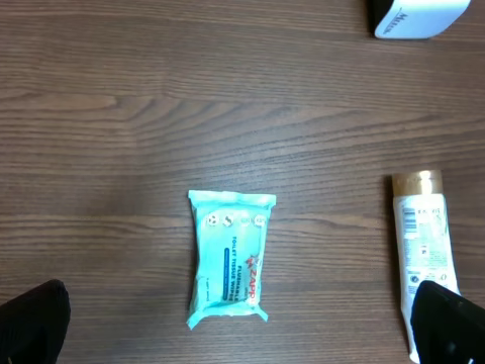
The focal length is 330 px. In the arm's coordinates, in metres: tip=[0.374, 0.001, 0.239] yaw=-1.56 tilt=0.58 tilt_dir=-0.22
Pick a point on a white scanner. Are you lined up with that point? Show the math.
White scanner: at (409, 19)
Spot straight below the gripper: (198, 243)
Offset right in the image ≈ 0.224 m
Offset up in the image ≈ 0.243 m
Image right, in the arm's axes = (cos(yaw), sin(yaw)) = (cos(-1.56), sin(-1.56)) = (0.011, -1.000)
Image up, in the arm's axes = (-sin(yaw), cos(yaw)) = (1.000, 0.011)
Move = offset right * image right + offset up * image up = 0.224 * (0.011, -1.000) + 0.243 * (1.000, 0.011) = (0.245, -0.221) m
New position = tip + move = (0.374, 0.001) + (0.245, -0.221) = (0.619, -0.220) m
Length of the move = sqrt(0.245^2 + (-0.221)^2) = 0.330 m
Lined up (within 0.02 m)? 0.330 >= 0.02, so no
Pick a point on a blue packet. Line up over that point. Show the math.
Blue packet: at (229, 212)
Spot straight below the gripper: (198, 243)
Offset right in the image ≈ 0.029 m
Offset up in the image ≈ 0.029 m
Image right, in the arm's axes = (cos(yaw), sin(yaw)) = (cos(-1.56), sin(-1.56)) = (0.011, -1.000)
Image up, in the arm's axes = (-sin(yaw), cos(yaw)) = (1.000, 0.011)
Move = offset right * image right + offset up * image up = 0.029 * (0.011, -1.000) + 0.029 * (1.000, 0.011) = (0.029, -0.029) m
New position = tip + move = (0.374, 0.001) + (0.029, -0.029) = (0.403, -0.028) m
Length of the move = sqrt(0.029^2 + (-0.029)^2) = 0.041 m
Already lined up (within 0.02 m)? 0.041 >= 0.02, so no
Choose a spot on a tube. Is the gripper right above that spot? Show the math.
Tube: at (418, 197)
Spot straight below the gripper: (198, 243)
Offset right in the image ≈ 0.220 m
Offset up in the image ≈ 0.047 m
Image right, in the arm's axes = (cos(yaw), sin(yaw)) = (cos(-1.56), sin(-1.56)) = (0.011, -1.000)
Image up, in the arm's axes = (-sin(yaw), cos(yaw)) = (1.000, 0.011)
Move = offset right * image right + offset up * image up = 0.220 * (0.011, -1.000) + 0.047 * (1.000, 0.011) = (0.049, -0.219) m
New position = tip + move = (0.374, 0.001) + (0.049, -0.219) = (0.423, -0.218) m
Length of the move = sqrt(0.049^2 + (-0.219)^2) = 0.224 m
Lined up (within 0.02 m)? 0.224 >= 0.02, so no
